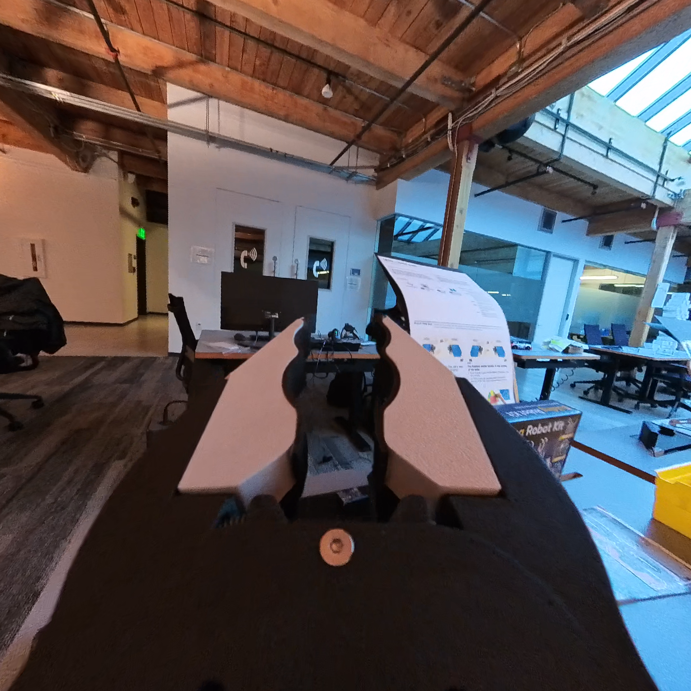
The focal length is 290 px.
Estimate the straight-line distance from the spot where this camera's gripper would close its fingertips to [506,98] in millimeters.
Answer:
3666

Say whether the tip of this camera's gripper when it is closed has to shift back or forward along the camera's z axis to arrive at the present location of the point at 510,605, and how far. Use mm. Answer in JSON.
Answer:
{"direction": "back", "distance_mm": 109}

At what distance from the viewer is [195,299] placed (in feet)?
13.49

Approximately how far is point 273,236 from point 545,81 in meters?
3.40

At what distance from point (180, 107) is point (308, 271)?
253.5 cm

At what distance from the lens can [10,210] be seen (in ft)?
15.90

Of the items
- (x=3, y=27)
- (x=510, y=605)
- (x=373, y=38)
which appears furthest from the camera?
(x=3, y=27)

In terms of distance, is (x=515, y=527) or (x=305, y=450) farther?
(x=305, y=450)

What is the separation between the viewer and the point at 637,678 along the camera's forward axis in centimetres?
4.0

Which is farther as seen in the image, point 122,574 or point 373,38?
point 373,38

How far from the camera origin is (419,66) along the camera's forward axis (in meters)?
2.77

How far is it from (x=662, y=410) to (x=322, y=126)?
5836 mm

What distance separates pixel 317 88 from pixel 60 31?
2.40 metres

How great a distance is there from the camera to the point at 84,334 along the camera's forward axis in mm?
4855

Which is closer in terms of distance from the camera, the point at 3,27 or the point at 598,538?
the point at 598,538

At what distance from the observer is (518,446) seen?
0.07 m

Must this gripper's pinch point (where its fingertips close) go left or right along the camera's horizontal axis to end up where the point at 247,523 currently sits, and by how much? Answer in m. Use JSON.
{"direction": "left", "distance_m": 0.018}

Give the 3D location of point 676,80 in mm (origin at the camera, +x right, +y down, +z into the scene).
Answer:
(4427, -3547, 3874)

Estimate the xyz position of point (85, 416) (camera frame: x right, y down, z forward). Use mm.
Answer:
(-1992, 548, 2224)

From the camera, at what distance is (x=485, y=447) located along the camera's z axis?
0.235ft

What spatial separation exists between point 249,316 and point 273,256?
3082 millimetres

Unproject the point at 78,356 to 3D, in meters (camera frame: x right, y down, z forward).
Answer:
(-3.437, 0.137, 3.734)

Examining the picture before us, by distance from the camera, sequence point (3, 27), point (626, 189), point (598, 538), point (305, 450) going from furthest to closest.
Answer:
point (626, 189) > point (3, 27) > point (598, 538) > point (305, 450)

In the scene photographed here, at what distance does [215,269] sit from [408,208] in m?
3.01

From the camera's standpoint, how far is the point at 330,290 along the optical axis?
16.040ft

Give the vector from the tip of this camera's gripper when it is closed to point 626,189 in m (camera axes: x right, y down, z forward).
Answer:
(4.337, -2.403, 4.329)

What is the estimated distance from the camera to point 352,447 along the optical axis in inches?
84.74
